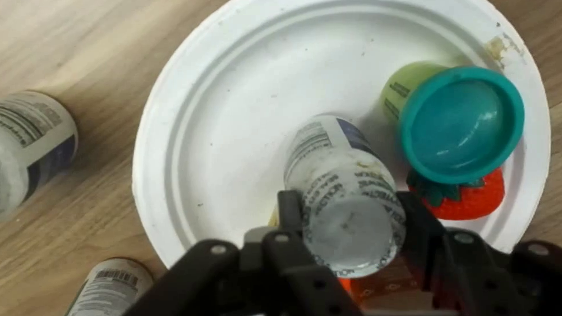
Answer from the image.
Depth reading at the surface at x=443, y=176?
Approx. 184 mm

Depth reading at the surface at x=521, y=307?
Approx. 91 mm

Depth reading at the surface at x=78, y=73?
Approx. 217 mm

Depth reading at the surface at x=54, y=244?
Approx. 253 mm

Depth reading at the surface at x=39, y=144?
Approx. 187 mm

